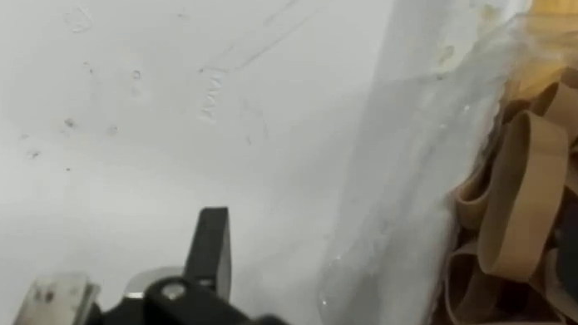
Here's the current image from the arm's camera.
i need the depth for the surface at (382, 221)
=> ~22.1 cm.
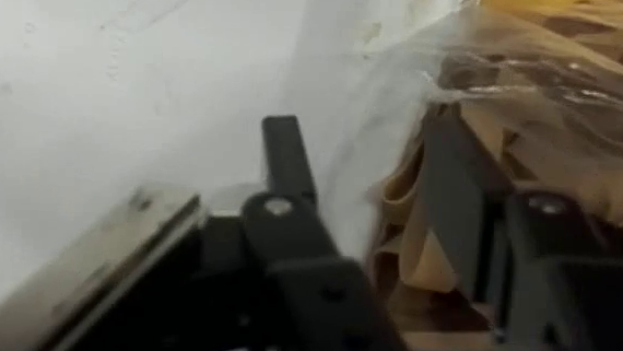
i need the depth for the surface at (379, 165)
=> ~24.4 cm.
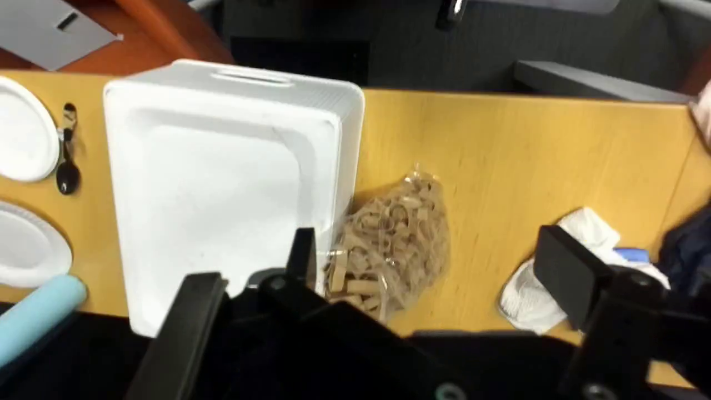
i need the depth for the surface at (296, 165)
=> ~46.6 cm.
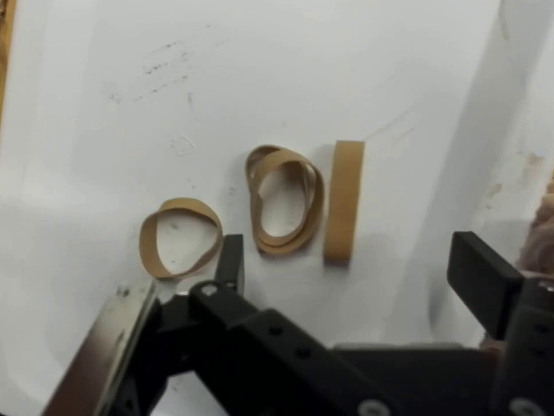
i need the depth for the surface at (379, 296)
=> ~21.5 cm.
